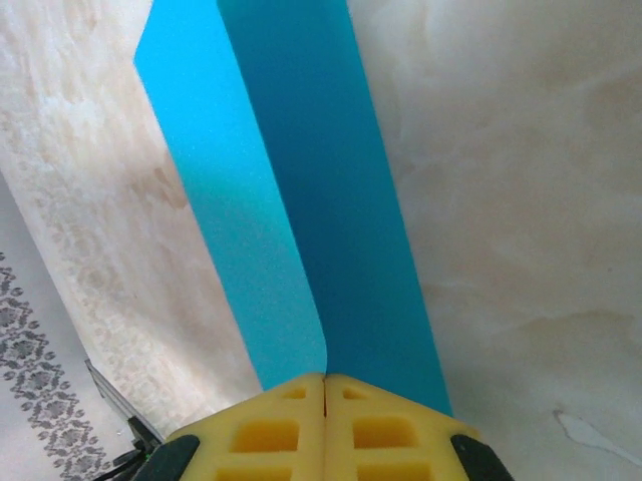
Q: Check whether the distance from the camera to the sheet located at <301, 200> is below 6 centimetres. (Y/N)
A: N
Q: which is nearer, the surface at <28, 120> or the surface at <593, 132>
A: The surface at <593, 132>
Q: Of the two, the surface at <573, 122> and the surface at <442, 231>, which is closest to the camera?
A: The surface at <573, 122>
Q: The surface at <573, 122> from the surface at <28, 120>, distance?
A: Around 38.3 centimetres
